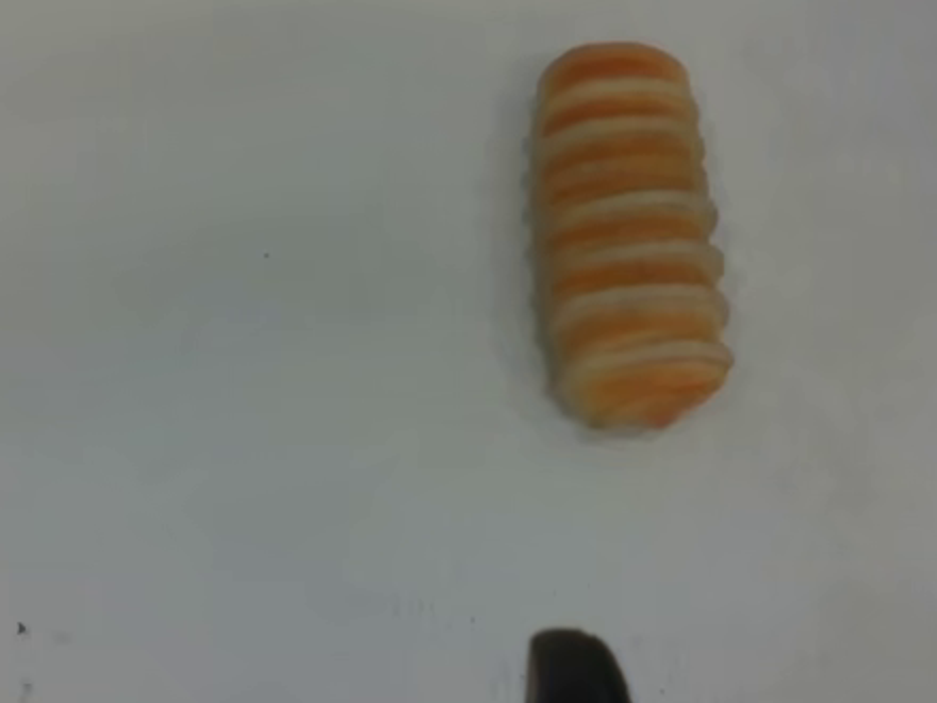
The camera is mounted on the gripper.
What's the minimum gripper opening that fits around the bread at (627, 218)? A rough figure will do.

It measures about 6 centimetres.

